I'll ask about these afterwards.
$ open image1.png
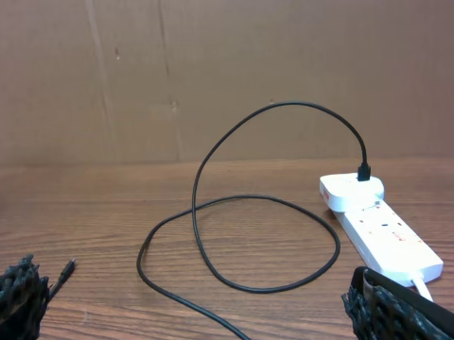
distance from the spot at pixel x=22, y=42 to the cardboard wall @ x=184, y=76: 34.3 cm.
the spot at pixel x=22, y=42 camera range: 58.6 cm.
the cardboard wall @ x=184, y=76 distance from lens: 58.4 cm.
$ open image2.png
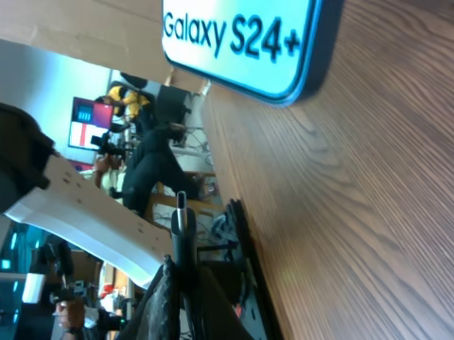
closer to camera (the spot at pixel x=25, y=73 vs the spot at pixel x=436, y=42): The spot at pixel x=436, y=42.
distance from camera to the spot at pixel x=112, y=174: 205.3 cm.
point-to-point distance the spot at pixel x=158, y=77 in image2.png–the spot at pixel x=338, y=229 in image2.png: 54.3 cm.
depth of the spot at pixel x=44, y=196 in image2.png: 27.3 cm.
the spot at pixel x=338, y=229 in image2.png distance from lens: 35.0 cm.
